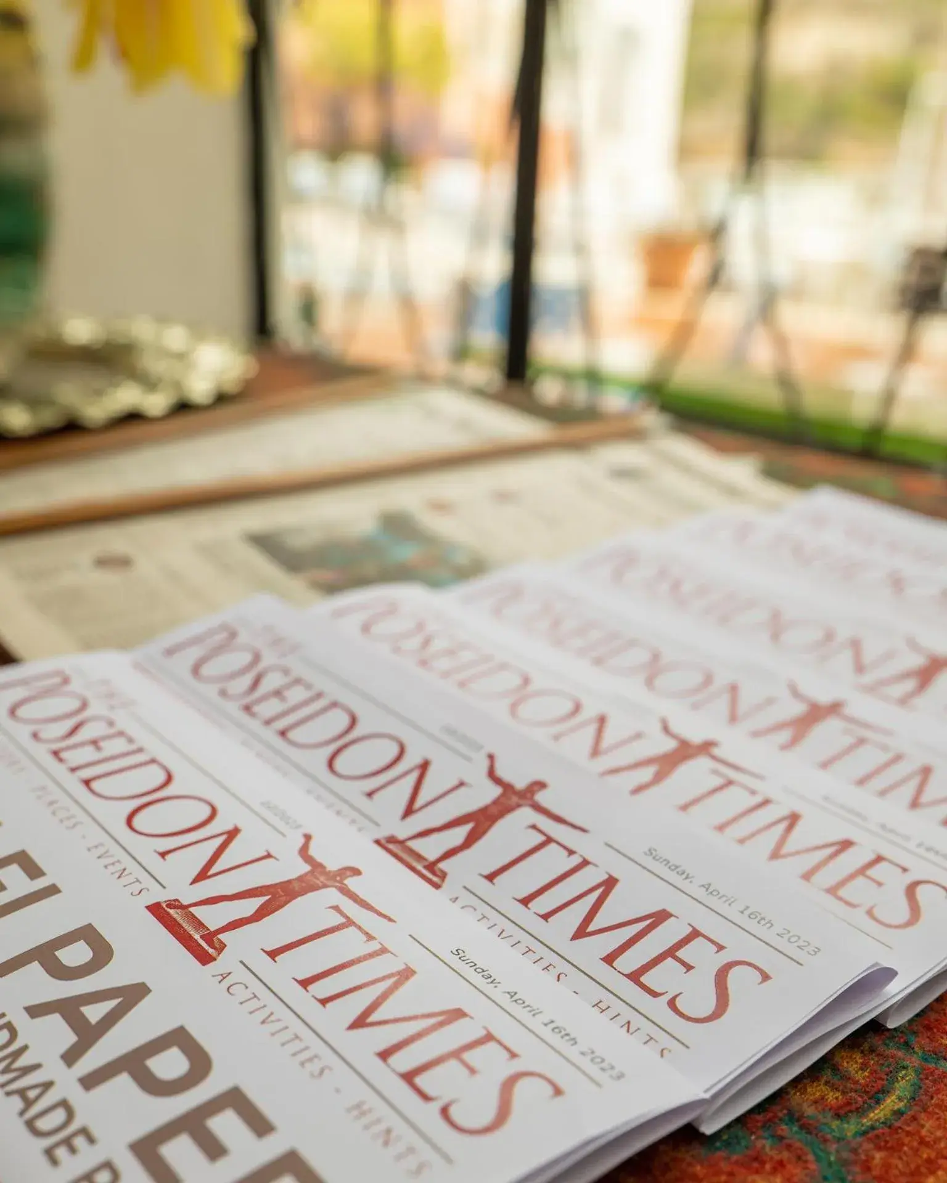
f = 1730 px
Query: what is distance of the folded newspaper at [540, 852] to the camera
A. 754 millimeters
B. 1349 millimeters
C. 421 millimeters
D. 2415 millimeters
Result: C
